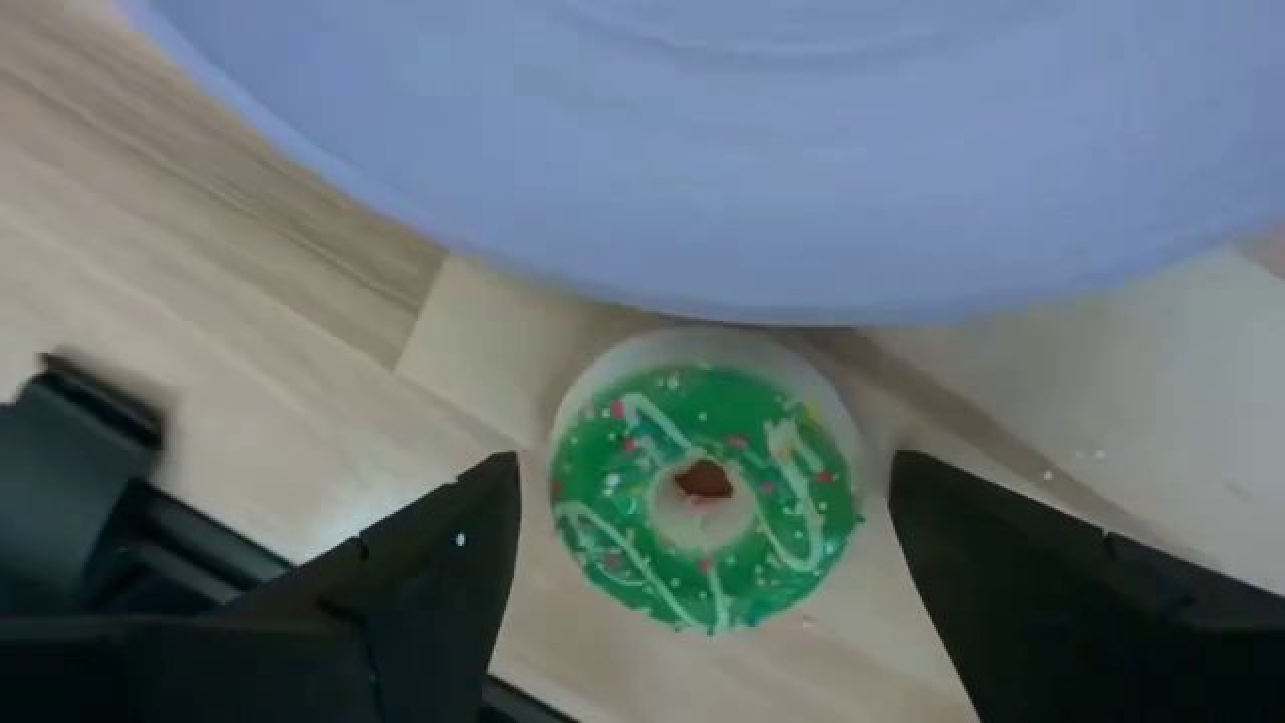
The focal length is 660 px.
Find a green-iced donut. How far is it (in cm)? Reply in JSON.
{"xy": [711, 565], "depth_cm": 9.9}
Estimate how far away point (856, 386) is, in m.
0.103
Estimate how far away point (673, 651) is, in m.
0.128
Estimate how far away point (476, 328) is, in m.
0.107
